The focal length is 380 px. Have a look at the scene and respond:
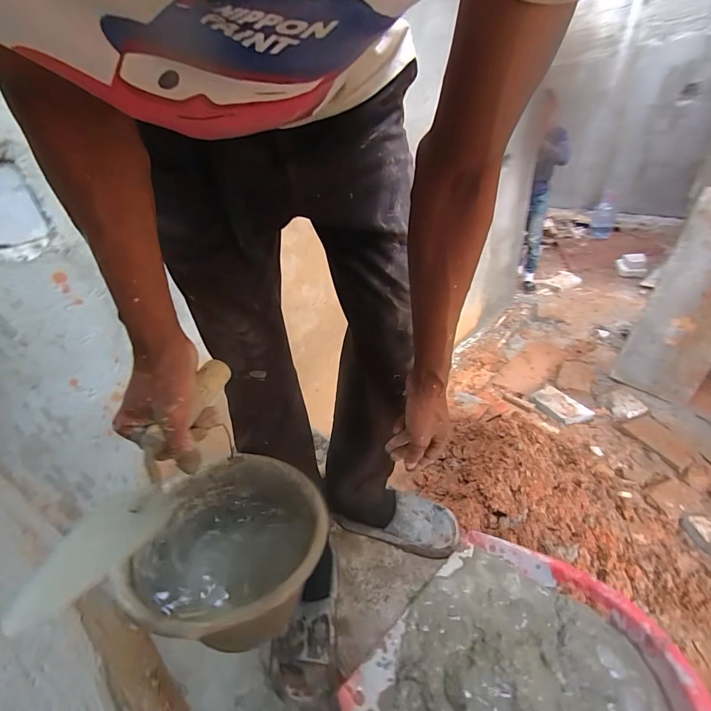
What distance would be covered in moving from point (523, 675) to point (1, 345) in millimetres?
1550

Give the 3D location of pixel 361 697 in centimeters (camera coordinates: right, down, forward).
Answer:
(1.0, 55.3, 60.8)

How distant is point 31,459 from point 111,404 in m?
0.307

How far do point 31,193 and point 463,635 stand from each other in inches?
60.36

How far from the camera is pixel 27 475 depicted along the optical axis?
1.328m

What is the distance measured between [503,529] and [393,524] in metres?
1.148

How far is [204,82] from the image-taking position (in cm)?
21.1

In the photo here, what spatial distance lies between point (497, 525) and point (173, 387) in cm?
177.0

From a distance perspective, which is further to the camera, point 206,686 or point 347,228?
point 206,686

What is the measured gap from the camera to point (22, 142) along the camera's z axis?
3.372 feet

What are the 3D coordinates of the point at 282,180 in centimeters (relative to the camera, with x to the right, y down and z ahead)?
(-9.9, -23.5, 50.6)

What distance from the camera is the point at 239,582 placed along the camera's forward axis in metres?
0.485

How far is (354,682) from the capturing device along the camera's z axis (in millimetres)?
623

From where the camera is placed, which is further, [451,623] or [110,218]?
[451,623]

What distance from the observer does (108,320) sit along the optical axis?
1305 mm

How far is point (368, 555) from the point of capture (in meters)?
0.846

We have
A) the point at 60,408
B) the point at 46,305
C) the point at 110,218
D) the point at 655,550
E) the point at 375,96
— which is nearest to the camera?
the point at 110,218

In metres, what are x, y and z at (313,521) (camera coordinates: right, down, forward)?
(-0.057, 0.224, 0.507)

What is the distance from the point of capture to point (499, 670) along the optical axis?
0.577 meters

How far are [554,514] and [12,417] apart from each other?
7.281ft

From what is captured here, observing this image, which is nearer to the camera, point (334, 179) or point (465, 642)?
point (334, 179)

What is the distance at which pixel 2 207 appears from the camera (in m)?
1.050

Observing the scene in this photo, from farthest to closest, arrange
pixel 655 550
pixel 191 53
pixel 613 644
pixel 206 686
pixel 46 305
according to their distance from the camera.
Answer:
pixel 655 550, pixel 206 686, pixel 46 305, pixel 613 644, pixel 191 53
